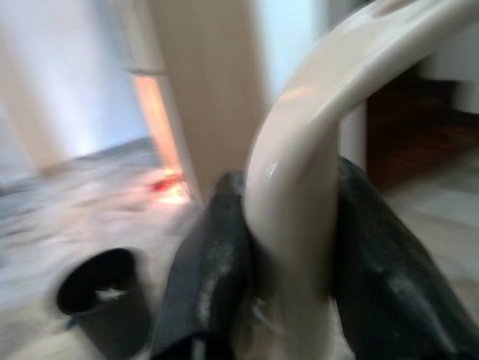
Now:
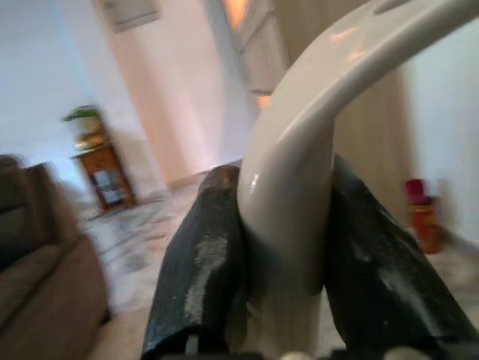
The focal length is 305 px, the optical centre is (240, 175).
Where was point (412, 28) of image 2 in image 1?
moved
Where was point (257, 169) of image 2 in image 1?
moved
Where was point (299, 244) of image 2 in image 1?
on the gripper
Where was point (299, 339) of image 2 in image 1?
on the gripper
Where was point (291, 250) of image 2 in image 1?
on the gripper
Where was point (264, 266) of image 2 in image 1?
on the gripper
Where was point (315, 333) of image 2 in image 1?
on the gripper
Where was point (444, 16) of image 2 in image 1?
on the gripper
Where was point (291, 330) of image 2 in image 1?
on the gripper
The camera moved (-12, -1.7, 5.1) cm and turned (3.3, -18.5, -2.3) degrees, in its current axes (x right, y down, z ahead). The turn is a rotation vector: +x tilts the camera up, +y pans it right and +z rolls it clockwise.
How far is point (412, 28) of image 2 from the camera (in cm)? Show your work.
In image 1: it moved, so can't triangulate
Estimated depth ~ 6.9 cm
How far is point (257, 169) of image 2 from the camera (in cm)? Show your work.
In image 1: it moved, so can't triangulate
Estimated depth ~ 6.2 cm
